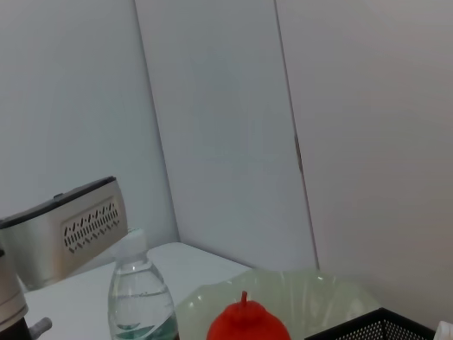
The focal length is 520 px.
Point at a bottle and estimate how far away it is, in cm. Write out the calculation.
Pixel: (142, 298)
Edge pixels: (110, 284), (166, 284)
Span in the image = 166 − 110 = 56 px
True span ≈ 5.0 cm
Distance from the camera = focal length × true span ÷ span in the image = 520 × 5.0 ÷ 56 = 46.4 cm
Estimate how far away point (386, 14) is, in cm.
50.7
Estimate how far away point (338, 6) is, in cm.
55.5
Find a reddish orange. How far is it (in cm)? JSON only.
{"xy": [246, 323], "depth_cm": 50.9}
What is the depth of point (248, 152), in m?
0.76
